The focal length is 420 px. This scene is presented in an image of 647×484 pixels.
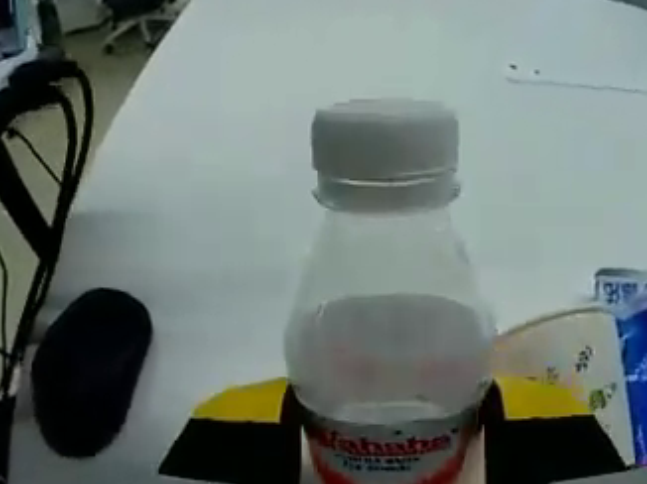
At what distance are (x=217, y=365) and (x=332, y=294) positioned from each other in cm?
16.5

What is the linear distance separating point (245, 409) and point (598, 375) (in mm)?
146

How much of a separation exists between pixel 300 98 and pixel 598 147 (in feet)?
1.033

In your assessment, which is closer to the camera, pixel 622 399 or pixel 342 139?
pixel 342 139

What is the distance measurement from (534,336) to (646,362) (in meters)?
0.090

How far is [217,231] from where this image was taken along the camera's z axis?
29.1 centimetres

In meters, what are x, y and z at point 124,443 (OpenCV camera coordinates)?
(-0.112, 0.110, 0.191)

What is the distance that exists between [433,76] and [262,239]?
0.296m

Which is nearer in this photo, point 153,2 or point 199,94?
point 199,94

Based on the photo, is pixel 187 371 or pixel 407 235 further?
pixel 187 371

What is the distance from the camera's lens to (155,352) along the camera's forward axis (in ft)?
0.752

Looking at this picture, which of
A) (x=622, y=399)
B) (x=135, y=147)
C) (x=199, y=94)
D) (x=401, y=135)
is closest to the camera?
(x=401, y=135)

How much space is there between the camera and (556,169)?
33.0 cm

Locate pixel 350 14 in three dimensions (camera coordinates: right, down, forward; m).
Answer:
(0.032, -0.351, 0.585)

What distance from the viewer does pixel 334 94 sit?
1.352 feet

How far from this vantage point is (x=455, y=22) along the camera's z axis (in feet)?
1.889

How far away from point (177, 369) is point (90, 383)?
0.053 metres

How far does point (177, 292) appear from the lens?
25.7cm

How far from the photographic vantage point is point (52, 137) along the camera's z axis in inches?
67.46

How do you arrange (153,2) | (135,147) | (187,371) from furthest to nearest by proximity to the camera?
(153,2), (135,147), (187,371)

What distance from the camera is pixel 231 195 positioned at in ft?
1.031

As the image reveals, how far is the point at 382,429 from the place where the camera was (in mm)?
87

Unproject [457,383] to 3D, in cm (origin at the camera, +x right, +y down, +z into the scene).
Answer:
(2.8, 3.2, 8.5)
